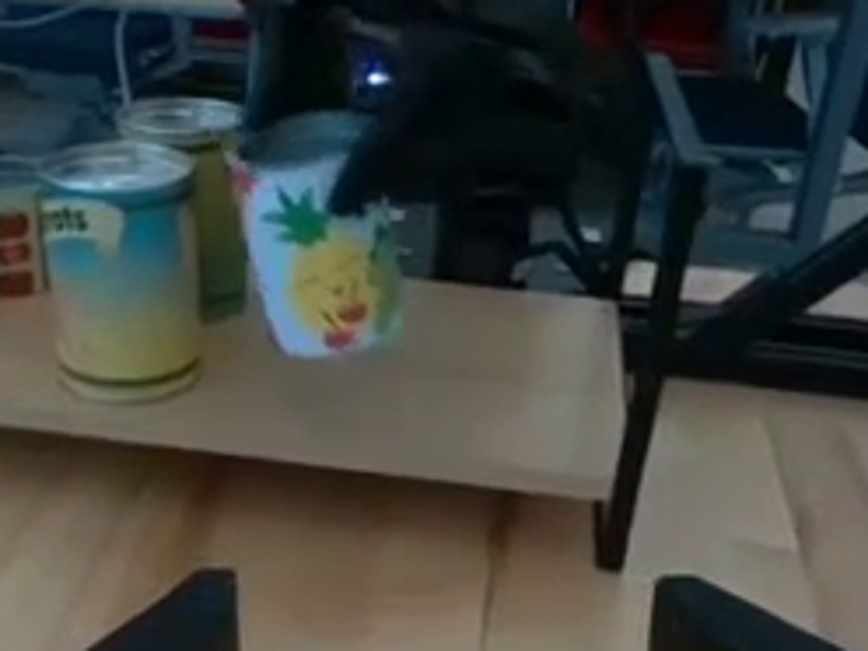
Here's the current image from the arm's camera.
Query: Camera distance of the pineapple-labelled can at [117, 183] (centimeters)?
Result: 46.7 centimeters
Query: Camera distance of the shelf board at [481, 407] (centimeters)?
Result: 52.1 centimeters
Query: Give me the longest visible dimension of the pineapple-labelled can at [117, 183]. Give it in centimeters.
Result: 11.2 centimeters
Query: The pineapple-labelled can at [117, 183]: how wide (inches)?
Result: 2.4 inches
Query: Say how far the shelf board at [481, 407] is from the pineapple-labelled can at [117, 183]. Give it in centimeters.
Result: 18.8 centimeters
